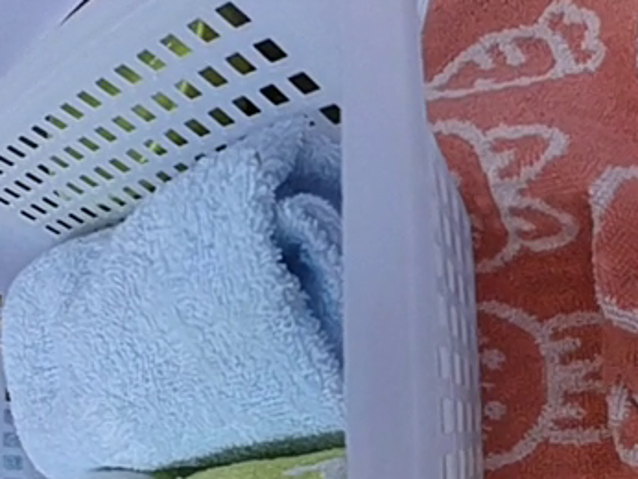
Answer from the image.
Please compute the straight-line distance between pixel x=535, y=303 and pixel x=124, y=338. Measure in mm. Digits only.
120
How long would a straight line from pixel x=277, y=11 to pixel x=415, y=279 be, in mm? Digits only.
85
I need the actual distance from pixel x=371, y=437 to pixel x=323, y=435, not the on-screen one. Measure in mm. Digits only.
75
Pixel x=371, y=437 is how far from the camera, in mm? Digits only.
78
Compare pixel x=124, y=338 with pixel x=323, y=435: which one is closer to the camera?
pixel x=323, y=435
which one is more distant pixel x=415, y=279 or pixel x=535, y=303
pixel x=535, y=303
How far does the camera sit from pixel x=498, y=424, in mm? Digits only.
164
